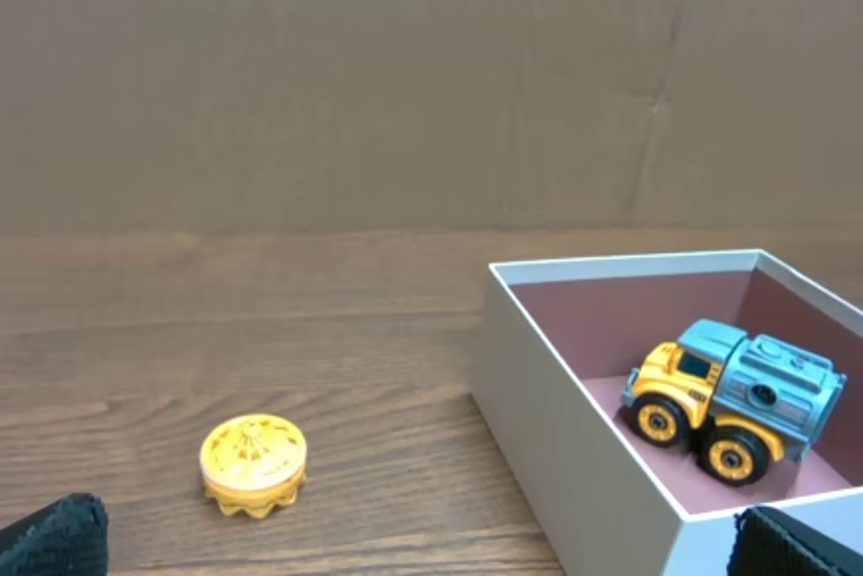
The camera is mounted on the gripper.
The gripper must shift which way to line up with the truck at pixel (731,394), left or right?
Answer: right
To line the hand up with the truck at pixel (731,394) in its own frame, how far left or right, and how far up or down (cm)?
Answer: 16.6 right and 12.4 down
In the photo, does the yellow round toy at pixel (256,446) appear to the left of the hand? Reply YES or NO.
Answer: YES
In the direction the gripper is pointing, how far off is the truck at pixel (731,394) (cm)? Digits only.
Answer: 21.7
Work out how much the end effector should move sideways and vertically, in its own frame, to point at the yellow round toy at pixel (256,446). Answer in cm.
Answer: 8.2 left and 13.2 down
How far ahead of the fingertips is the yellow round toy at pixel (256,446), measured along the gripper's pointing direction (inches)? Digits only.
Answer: 7.2
